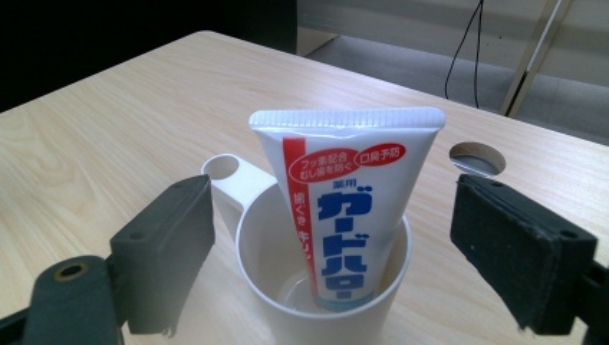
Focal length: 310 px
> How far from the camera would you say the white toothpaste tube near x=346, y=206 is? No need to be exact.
approx. 11 cm
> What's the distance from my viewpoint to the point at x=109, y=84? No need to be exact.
approx. 48 cm
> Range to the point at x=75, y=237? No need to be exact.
approx. 27 cm
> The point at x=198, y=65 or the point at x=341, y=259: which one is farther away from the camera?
the point at x=198, y=65
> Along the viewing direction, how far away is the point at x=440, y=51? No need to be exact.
approx. 124 cm
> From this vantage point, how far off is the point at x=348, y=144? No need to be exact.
approx. 9 cm
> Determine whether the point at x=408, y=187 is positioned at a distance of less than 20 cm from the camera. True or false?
true
